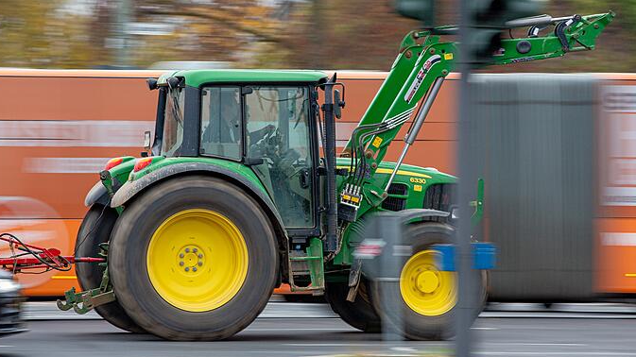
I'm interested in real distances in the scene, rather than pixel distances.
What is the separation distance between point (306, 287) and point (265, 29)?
2577cm

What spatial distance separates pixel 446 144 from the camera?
1230 inches

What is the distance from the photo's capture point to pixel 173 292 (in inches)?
908

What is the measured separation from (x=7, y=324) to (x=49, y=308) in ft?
44.4

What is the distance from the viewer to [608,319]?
101 feet

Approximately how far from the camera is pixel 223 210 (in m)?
23.0

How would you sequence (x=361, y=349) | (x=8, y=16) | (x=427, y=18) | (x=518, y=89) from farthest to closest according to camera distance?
(x=8, y=16), (x=518, y=89), (x=361, y=349), (x=427, y=18)

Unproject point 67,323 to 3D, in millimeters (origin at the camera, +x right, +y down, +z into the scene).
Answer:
(-2932, 1698, 28540)

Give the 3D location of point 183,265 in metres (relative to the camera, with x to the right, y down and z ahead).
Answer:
(-1.29, 0.84, 23.34)

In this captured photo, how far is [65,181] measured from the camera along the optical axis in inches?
1208

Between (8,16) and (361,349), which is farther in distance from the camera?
(8,16)

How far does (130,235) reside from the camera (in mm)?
22811

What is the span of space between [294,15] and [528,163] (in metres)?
19.2

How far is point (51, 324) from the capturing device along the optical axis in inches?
1113

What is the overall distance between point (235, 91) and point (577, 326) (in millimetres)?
6657

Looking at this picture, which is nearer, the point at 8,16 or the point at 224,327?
the point at 224,327

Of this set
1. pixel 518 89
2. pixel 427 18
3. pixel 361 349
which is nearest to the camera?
pixel 427 18

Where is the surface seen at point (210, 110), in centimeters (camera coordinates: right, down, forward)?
(-105, -66, 2380)

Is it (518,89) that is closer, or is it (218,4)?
(518,89)

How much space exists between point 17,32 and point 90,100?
15.4 m

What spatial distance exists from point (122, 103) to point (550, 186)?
5.49 metres

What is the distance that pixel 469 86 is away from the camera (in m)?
15.1

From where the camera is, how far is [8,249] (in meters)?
29.7
